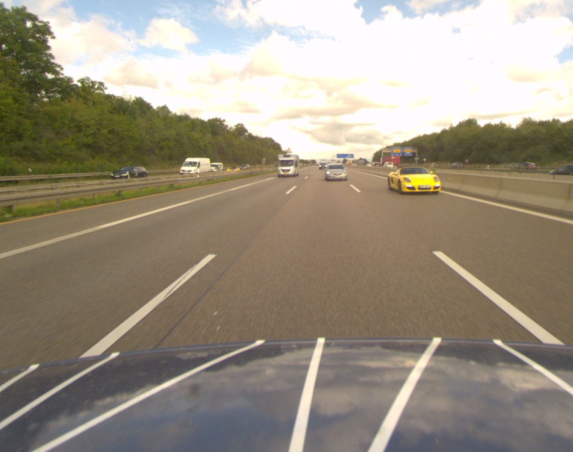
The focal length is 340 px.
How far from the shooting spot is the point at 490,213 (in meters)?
9.60

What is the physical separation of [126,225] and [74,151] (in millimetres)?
32662

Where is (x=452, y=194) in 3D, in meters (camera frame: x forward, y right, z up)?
(15.17, 7.75, 1.47)

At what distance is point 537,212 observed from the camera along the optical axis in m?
9.38

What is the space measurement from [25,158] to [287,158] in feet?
80.4

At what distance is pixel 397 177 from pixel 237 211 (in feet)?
31.0

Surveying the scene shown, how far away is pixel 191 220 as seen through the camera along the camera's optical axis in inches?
428

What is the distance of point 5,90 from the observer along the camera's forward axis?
1305 inches

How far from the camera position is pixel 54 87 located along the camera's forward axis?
140ft

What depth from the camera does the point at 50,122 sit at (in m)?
37.7

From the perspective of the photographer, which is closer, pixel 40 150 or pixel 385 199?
pixel 385 199

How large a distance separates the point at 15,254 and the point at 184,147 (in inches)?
2443

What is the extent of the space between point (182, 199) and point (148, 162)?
1497 inches

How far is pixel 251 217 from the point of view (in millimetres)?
11068

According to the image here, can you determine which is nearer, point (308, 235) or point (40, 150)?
point (308, 235)

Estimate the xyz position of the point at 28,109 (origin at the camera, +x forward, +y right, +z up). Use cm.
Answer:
(3499, -2502, 1158)

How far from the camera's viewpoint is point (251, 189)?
2254 cm

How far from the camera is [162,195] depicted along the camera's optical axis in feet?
66.7

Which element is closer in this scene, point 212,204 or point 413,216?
point 413,216

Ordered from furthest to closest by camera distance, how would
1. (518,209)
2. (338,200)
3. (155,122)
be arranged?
(155,122) → (338,200) → (518,209)

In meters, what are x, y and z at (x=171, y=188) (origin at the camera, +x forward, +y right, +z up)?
(23.72, -7.52, 2.67)

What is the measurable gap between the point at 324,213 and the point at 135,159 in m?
44.7

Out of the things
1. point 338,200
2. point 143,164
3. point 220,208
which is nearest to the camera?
point 220,208
